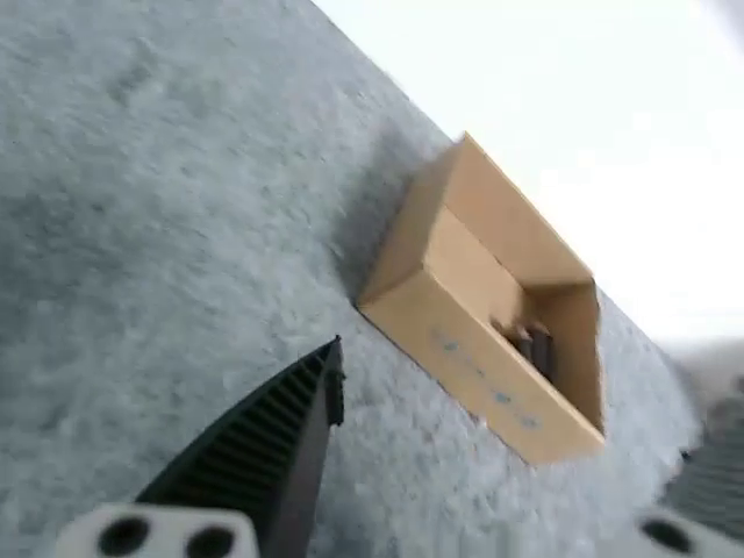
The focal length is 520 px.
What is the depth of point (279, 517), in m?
0.08
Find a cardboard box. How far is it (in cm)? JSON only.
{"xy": [471, 266], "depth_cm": 37.7}
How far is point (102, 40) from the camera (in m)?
0.24
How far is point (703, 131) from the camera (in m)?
0.41
